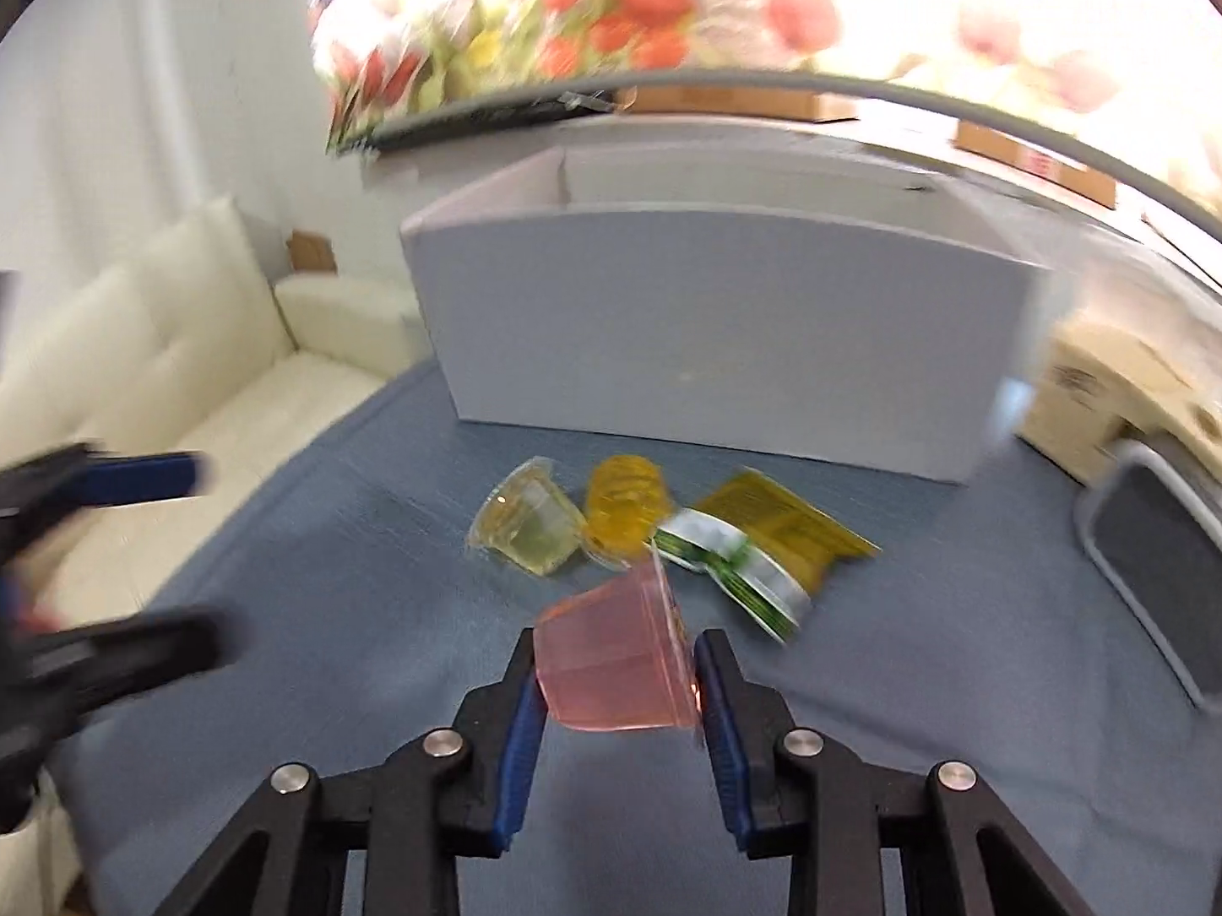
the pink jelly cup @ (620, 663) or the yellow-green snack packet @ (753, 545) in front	pink jelly cup
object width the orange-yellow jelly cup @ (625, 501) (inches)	1.3
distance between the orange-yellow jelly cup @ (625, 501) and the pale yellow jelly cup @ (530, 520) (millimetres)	38
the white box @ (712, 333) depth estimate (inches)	8.3
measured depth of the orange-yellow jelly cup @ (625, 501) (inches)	8.1
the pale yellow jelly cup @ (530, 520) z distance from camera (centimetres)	19.9
